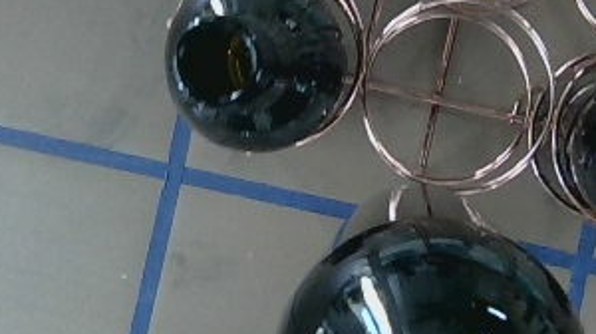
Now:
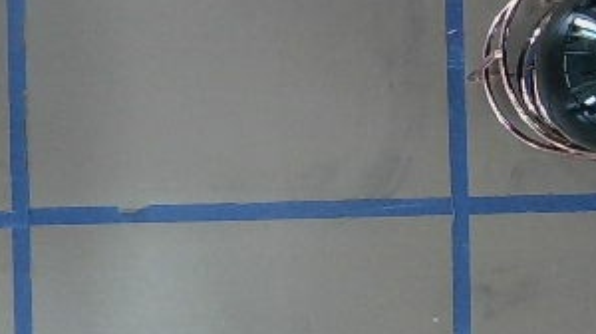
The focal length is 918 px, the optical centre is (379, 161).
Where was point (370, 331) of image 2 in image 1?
[59, 272]
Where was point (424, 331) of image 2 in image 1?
[111, 284]
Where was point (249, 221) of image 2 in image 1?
out of view
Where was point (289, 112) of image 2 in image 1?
[29, 41]
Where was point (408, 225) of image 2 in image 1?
[119, 179]
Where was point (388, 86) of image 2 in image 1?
[131, 40]
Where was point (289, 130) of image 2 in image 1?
[25, 58]
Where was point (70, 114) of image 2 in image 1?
out of view
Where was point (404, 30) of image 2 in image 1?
out of view
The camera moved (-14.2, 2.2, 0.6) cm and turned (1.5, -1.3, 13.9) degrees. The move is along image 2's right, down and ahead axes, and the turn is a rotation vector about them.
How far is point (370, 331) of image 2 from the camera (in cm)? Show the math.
Match in image 1: (59, 272)
Lens distortion: small
With the camera's turn undone = (59, 272) rotated by (-1.5, 1.3, -13.9) degrees = (119, 366)
Shift in x = 119 - 370 = -251 px
Pixels from centre = 119 - 379 = -260 px
Depth = (focal length * move right - pixels from centre * move ahead) / shift = (918 * (-14.2) - (-260) * 0.6) / (-251) = (-13035.6 - (-156)) / (-251) = -12879.6 / (-251) = 51.3 cm
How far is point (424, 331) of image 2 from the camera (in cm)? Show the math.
Match in image 1: (111, 284)
Lens distortion: small
With the camera's turn undone = (111, 284) rotated by (-1.5, 1.3, -13.9) degrees = (172, 366)
Shift in x = 172 - 424 = -252 px
Pixels from centre = 172 - 379 = -207 px
Depth = (focal length * move right - pixels from centre * move ahead) / shift = (918 * (-14.2) - (-207) * 0.6) / (-252) = (-13035.6 - (-124.2)) / (-252) = -12911.4 / (-252) = 51.2 cm
